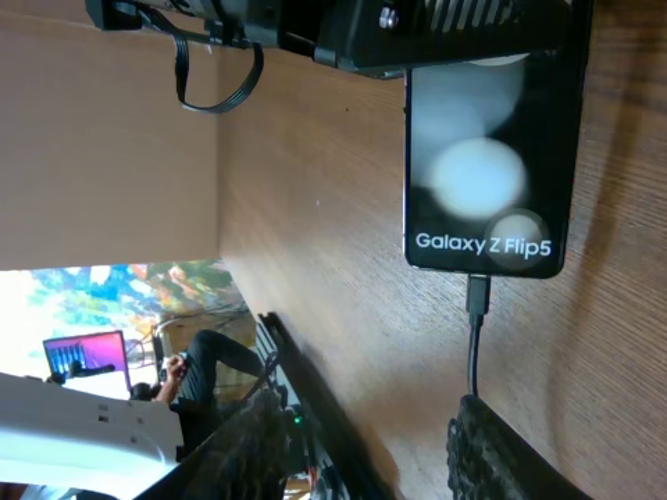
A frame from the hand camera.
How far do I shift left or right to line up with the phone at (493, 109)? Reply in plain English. Approximately 5 centimetres right.
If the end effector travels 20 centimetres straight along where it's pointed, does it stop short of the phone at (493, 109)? Nope
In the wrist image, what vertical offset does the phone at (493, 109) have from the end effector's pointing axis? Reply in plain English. Looks like 5 centimetres up.
